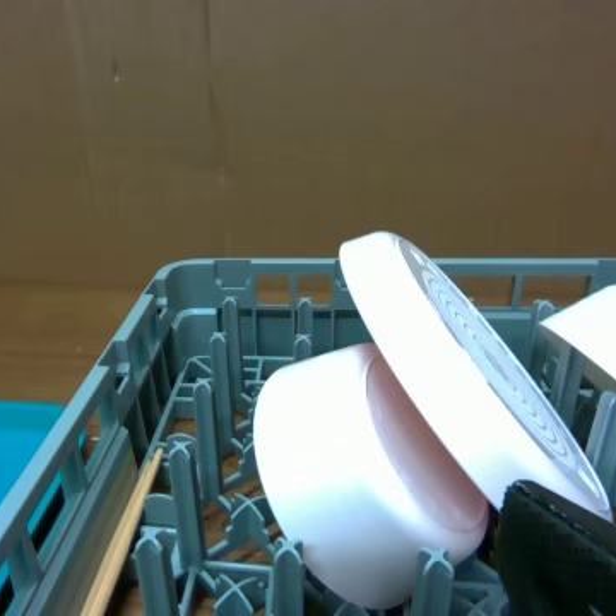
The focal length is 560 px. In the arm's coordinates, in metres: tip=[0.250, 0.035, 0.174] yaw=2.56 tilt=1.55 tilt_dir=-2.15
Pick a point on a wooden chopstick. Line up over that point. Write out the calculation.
Wooden chopstick: pixel (130, 514)
Spot straight below the gripper: below the picture
Offset right in the picture ≈ -0.066 m
Offset up in the picture ≈ 0.155 m
Picture right, in the arm's axes = (cos(yaw), sin(yaw)) = (cos(2.56), sin(2.56)) = (-0.836, 0.549)
Picture up, in the arm's axes = (-sin(yaw), cos(yaw)) = (-0.549, -0.836)
Move = offset right × picture right + offset up × picture up = -0.066 × (-0.836, 0.549) + 0.155 × (-0.549, -0.836) = (-0.030, -0.166) m
Target = tip + move = (0.250, 0.035) + (-0.030, -0.166) = (0.220, -0.131) m
Length of the move = √((-0.030)² + (-0.166)²) = 0.169 m
Already lined up (within 0.02 m)? 0.169 ≥ 0.02, so no
